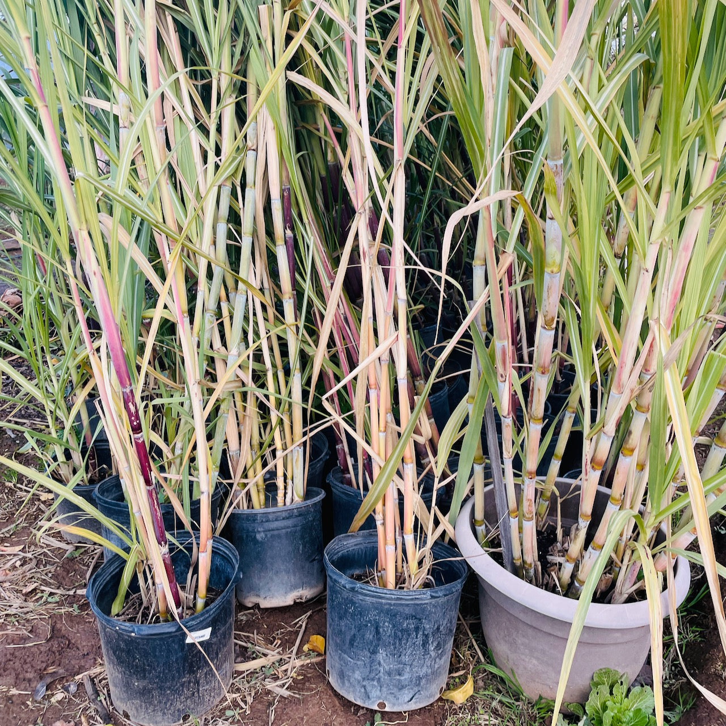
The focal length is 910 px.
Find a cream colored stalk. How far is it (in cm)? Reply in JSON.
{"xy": [101, 300], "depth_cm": 160.5}
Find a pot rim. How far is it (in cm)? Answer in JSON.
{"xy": [551, 598], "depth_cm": 175.6}
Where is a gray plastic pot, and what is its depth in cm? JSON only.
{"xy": [549, 614], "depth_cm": 175.0}
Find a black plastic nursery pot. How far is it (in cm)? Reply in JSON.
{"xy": [389, 627], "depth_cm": 185.1}
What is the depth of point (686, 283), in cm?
156.4
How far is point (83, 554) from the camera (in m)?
2.486
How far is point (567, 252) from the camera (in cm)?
160.6
